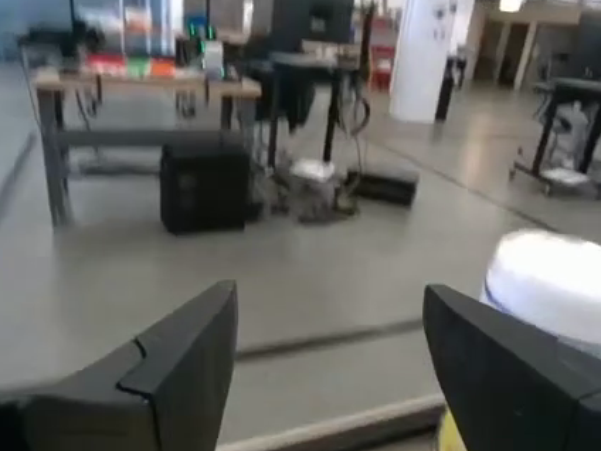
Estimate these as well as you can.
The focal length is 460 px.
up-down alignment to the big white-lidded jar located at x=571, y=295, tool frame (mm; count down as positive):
70
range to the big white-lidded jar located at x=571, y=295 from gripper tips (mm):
209
